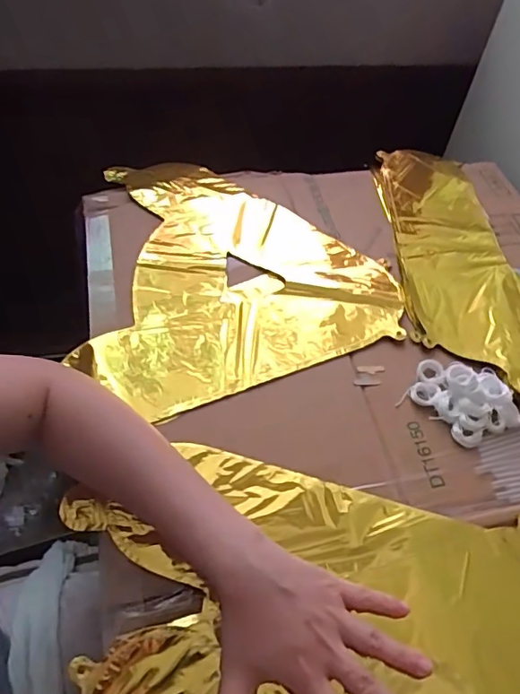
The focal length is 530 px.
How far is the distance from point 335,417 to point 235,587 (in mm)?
190

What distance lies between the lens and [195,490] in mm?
371

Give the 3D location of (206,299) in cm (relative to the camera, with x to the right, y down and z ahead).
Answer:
(-5.7, -5.1, 55.8)

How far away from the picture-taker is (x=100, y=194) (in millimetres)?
664

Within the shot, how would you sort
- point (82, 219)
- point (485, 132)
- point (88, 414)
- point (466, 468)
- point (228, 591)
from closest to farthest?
point (228, 591)
point (88, 414)
point (466, 468)
point (82, 219)
point (485, 132)

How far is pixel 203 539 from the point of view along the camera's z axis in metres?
0.35

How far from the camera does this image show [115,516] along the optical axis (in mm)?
424

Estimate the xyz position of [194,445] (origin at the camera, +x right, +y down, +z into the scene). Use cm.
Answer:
(-5.8, 8.6, 46.0)

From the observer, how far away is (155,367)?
51.0cm

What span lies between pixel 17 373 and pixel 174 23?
617 mm

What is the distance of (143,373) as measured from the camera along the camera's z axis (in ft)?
1.66

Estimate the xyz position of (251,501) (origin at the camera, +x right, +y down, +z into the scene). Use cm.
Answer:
(-0.7, 12.7, 43.2)

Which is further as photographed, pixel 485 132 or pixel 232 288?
pixel 485 132

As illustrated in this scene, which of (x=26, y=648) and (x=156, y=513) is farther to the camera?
(x=26, y=648)

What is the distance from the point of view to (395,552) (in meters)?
0.41

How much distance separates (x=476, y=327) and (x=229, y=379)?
0.27 metres

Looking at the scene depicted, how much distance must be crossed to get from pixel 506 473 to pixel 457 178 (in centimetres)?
43.9

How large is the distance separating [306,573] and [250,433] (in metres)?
0.13

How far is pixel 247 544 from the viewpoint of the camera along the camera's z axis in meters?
0.36

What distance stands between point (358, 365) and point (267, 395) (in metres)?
0.10

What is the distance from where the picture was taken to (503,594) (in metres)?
0.40

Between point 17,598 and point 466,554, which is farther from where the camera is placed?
point 17,598

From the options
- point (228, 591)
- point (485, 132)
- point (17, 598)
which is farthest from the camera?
point (485, 132)
